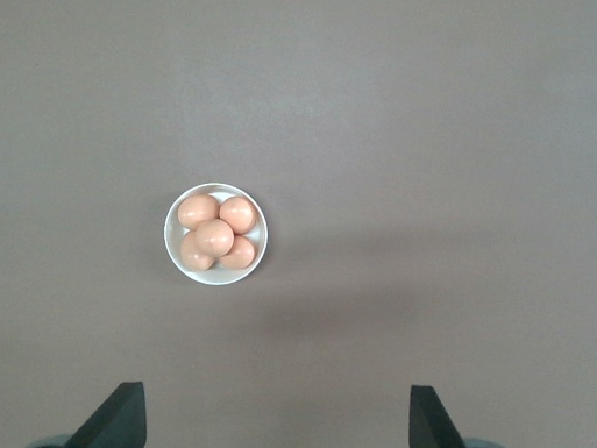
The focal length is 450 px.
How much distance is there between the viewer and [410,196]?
22.17 inches

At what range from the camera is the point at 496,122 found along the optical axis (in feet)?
1.81

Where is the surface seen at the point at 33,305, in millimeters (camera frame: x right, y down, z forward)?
(-341, 105, 583)

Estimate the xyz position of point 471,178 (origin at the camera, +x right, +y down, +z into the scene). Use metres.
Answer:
(0.218, -0.057, 0.560)

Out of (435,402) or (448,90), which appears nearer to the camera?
(435,402)

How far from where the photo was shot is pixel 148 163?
1.838ft

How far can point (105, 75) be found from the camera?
54.7 cm

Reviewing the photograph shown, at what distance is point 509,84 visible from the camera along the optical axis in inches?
21.45

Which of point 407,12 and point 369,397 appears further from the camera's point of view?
point 369,397

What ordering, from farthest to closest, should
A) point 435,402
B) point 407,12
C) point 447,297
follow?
1. point 447,297
2. point 407,12
3. point 435,402

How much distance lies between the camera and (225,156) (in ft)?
1.83

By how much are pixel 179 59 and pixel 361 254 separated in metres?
0.32

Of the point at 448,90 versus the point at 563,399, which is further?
the point at 563,399

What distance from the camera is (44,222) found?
1.870 feet

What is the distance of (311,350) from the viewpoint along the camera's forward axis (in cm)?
58.9

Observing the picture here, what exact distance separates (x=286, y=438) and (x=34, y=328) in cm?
36.2

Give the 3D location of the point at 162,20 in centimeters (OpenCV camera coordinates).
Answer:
(-16.1, -24.1, 53.9)

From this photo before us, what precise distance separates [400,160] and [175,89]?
0.29m

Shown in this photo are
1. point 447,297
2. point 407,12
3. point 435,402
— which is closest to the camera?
point 435,402

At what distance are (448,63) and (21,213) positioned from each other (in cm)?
55.9

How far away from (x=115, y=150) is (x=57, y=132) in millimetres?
73

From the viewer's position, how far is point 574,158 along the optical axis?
0.56m

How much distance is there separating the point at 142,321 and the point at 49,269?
13.4 centimetres
